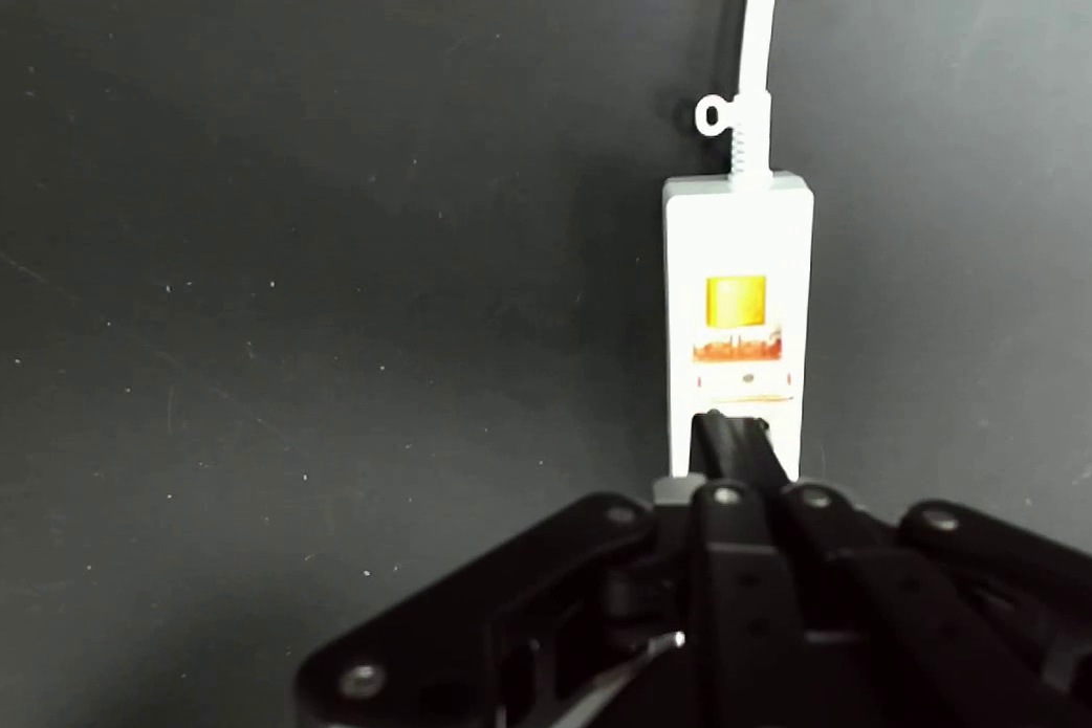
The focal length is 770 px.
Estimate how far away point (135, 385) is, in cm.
34.8
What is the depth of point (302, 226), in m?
0.31
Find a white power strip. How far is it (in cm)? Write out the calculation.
Location: (741, 213)
Edges: (664, 239), (810, 239)
Size in the image = 810 - 664 = 146 px
True size: about 4.9 cm
Depth = focal length * true size / size in the image = 770 * 4.9 / 146 = 25.8 cm
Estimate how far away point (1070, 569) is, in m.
0.11
